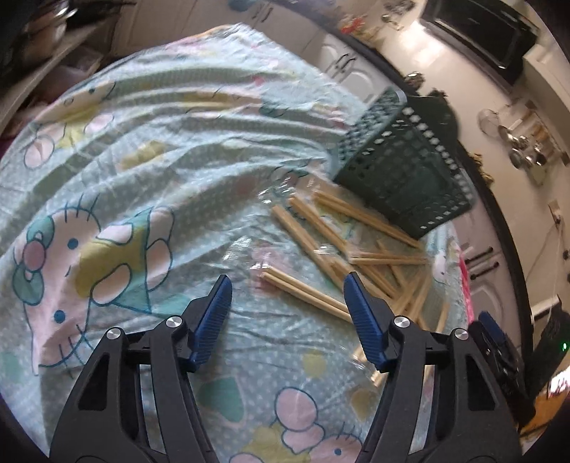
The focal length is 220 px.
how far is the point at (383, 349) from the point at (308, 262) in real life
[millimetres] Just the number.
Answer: 100
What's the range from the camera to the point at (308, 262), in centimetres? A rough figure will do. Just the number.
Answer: 16
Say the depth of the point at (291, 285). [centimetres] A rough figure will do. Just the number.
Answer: 14
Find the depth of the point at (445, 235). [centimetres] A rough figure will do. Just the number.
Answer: 38
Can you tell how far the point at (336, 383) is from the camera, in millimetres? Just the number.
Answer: 122
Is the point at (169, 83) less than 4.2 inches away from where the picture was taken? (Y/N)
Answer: N
